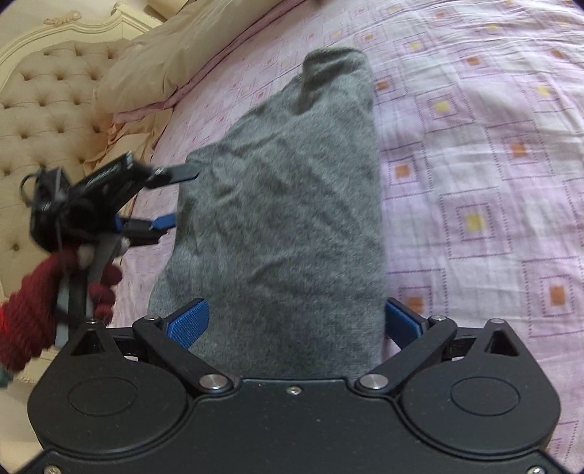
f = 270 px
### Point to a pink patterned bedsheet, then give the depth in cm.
[474, 153], 14.8 cm

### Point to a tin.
I'd need a view that shows the tin, and this one doesn't.

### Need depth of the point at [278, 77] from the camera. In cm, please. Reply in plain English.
34.3 cm.

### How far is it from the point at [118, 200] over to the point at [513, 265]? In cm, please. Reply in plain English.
Straight line: 32.4 cm.

